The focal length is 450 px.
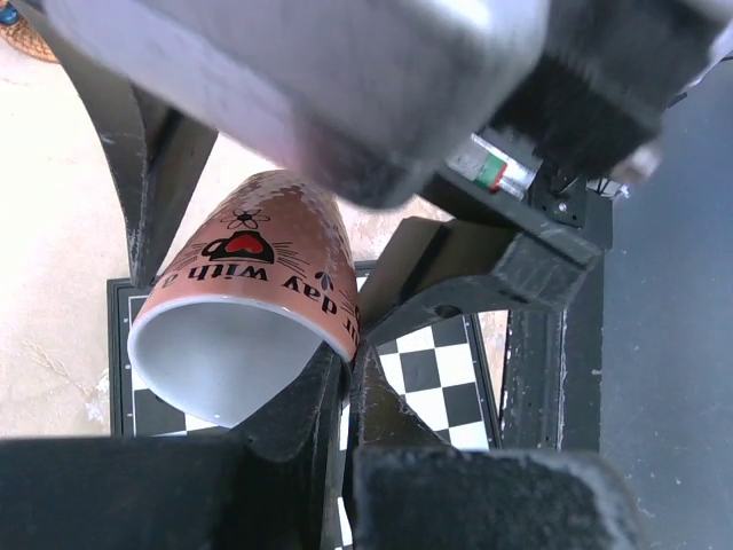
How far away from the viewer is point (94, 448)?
0.110 feet

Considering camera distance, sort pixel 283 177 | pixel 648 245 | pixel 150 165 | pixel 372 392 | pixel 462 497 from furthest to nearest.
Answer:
1. pixel 648 245
2. pixel 283 177
3. pixel 150 165
4. pixel 372 392
5. pixel 462 497

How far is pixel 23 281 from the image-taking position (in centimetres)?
34.7

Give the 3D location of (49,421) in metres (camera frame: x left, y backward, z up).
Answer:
(0.242, -0.330, -0.107)

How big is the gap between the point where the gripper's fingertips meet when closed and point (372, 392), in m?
0.05

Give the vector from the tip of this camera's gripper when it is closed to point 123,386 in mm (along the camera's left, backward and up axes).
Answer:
(180, -183, -57)

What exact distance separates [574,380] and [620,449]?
8.5 centimetres

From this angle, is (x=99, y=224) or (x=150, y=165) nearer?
(x=150, y=165)

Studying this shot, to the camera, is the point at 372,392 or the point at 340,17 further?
the point at 372,392

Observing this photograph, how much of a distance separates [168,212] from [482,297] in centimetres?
11.5

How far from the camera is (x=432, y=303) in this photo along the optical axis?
13.9cm

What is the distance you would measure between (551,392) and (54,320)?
1.480 feet

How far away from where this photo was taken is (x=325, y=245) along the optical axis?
149mm

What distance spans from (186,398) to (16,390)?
26.7 centimetres

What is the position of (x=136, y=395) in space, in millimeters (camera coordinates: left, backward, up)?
(178, -332, -88)

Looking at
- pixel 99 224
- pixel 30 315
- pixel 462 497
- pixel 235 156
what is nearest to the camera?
pixel 462 497

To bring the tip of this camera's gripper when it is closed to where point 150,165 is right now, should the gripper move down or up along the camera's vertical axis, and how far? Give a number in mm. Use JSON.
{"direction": "up", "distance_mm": 56}

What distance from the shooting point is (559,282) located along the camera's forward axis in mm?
105

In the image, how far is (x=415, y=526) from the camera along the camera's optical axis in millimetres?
30

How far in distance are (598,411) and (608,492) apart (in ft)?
1.62

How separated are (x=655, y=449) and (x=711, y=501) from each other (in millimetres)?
83

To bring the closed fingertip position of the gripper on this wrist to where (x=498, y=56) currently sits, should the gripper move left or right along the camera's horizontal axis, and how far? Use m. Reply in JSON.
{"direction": "right", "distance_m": 0.019}

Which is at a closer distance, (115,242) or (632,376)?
(115,242)

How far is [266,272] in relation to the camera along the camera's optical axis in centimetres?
12.5

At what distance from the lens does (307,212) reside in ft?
0.51

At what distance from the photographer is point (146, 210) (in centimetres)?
14.1

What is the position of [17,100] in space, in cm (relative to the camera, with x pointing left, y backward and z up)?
(30.5, -37.8, 15.3)
